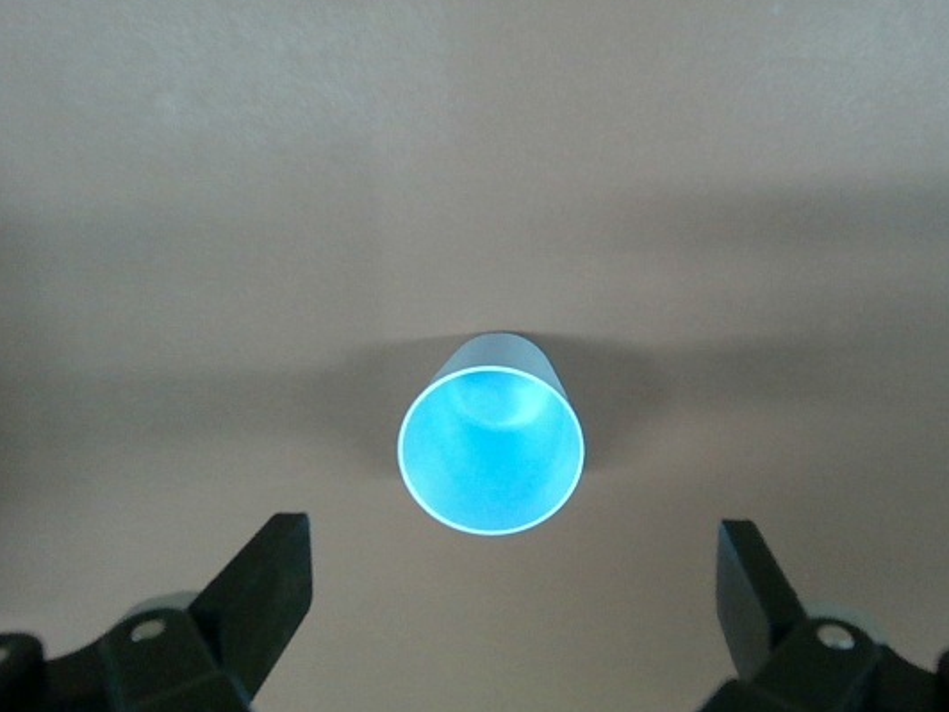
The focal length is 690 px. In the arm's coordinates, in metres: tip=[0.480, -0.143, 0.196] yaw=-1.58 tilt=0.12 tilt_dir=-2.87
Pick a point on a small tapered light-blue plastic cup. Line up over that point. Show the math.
Small tapered light-blue plastic cup: at (491, 439)
Spot straight below the gripper: (525, 360)
Offset right in the picture ≈ -0.020 m
Offset up in the picture ≈ -0.051 m
Picture right, in the arm's axes = (cos(yaw), sin(yaw)) = (cos(-1.58), sin(-1.58)) = (-0.009, -1.000)
Picture up, in the arm's axes = (-sin(yaw), cos(yaw)) = (1.000, -0.009)
Move = offset right × picture right + offset up × picture up = -0.020 × (-0.009, -1.000) + (-0.051) × (1.000, -0.009) = (-0.051, 0.020) m
New position = tip + move = (0.480, -0.143) + (-0.051, 0.020) = (0.429, -0.123) m
Distance to move = √((-0.051)² + 0.020²) = 0.055 m
Already lined up (within 0.02 m)? 0.055 ≥ 0.02, so no
